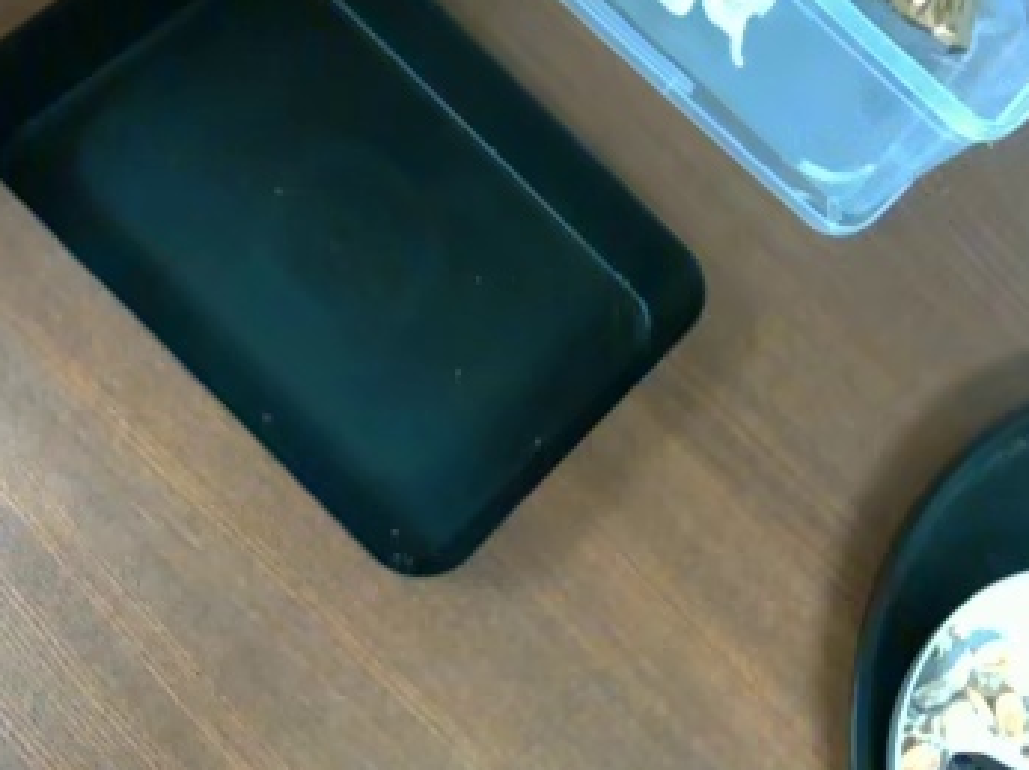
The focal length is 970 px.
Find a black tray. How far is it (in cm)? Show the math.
Location: (402, 275)
Endpoints: (175, 352), (478, 49)
Size in the image = sqrt((478 - 175)^2 + (352 - 49)^2) = 429 px
True size ≈ 19.0 cm
Depth = focal length * true size / size in the image = 970 * 19.0 / 429 = 43.0 cm
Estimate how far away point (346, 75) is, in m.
0.434
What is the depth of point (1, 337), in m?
0.385
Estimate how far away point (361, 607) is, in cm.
39.1
